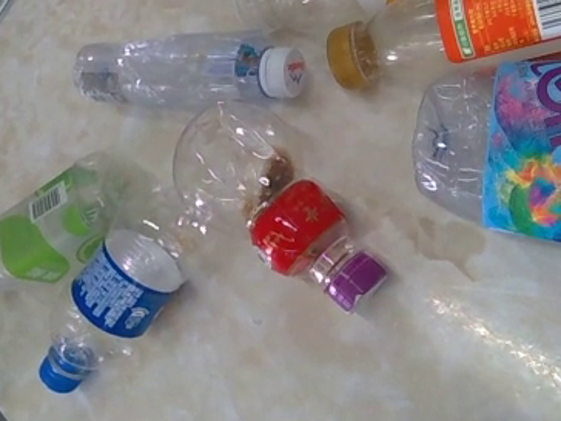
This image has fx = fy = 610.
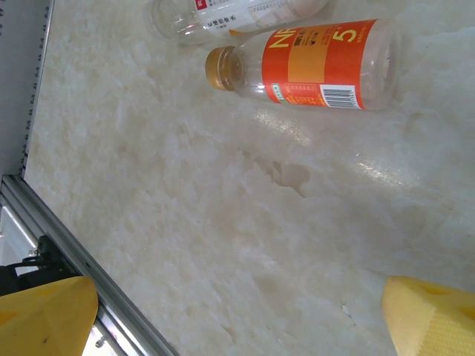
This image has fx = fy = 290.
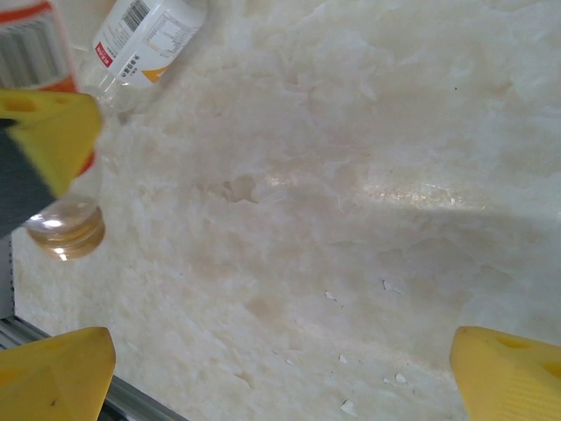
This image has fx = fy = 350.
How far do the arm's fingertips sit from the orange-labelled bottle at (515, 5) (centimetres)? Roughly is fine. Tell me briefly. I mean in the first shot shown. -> Estimated at 26 centimeters.
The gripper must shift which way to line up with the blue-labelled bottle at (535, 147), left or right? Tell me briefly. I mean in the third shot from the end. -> My answer: right.
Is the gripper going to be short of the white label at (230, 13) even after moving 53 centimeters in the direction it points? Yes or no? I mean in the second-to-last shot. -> No
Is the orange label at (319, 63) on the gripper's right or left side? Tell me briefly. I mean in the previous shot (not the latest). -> That's right.
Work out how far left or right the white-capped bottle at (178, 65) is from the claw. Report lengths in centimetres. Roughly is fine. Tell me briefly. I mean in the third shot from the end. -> Just about 7 centimeters to the left.
